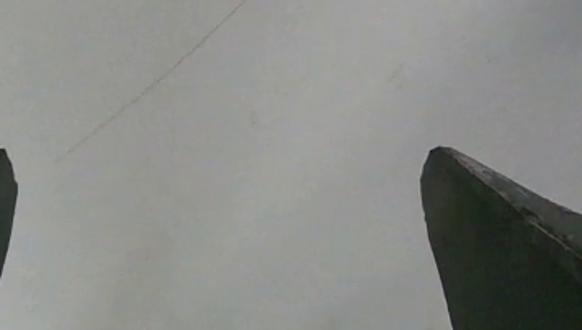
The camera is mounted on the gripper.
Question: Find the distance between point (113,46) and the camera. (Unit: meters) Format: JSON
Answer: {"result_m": 0.301}

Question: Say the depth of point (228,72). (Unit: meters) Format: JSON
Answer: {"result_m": 0.299}

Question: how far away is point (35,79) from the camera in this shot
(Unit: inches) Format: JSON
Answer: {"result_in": 12.0}

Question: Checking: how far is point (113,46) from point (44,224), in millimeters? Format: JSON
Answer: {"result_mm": 85}

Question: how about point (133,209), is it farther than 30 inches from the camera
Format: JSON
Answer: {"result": false}

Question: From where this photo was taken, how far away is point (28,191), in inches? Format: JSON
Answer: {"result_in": 12.1}

